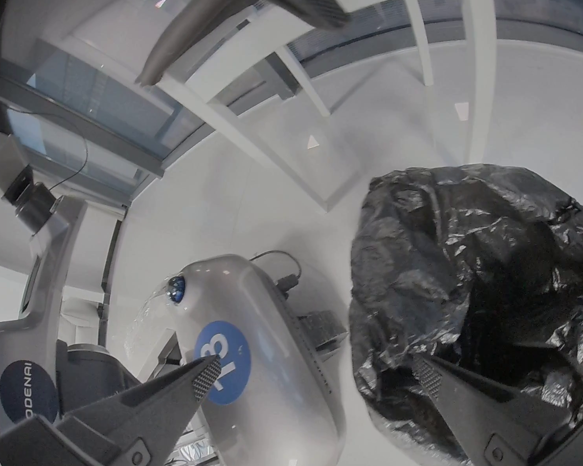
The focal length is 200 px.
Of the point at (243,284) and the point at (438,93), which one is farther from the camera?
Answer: the point at (438,93)
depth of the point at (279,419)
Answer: 14.8 cm
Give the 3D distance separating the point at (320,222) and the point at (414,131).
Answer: 32.9 cm
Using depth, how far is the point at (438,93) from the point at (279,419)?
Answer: 74.8 cm
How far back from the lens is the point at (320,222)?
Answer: 49.2 cm
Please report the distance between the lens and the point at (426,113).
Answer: 41.5 cm
